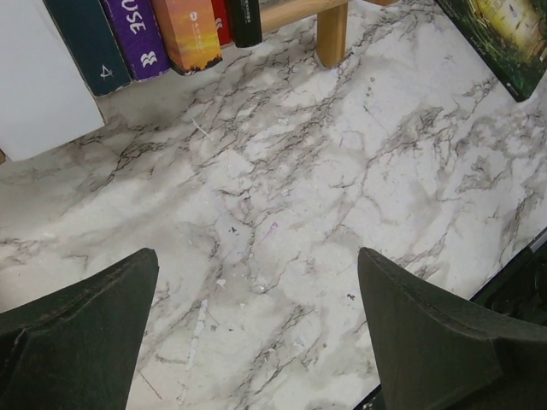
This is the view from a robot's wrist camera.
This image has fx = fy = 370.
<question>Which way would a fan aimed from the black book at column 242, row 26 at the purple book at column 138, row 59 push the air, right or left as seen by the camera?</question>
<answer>left</answer>
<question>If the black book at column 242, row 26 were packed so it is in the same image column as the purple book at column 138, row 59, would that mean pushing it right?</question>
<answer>no</answer>
